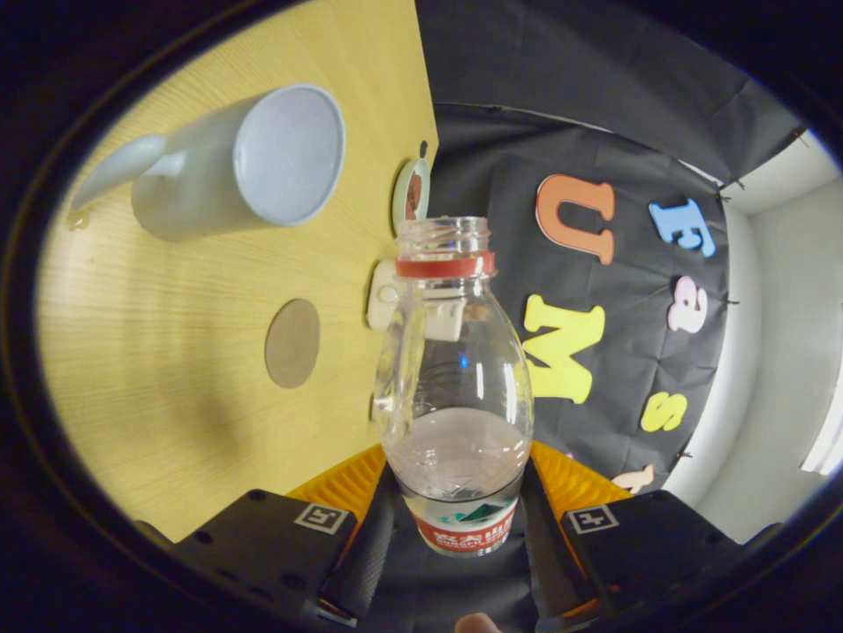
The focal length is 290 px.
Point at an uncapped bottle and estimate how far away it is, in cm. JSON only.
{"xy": [454, 389], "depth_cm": 8.8}
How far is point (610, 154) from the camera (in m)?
0.822
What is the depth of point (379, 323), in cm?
49.9
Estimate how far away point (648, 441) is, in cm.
94.6
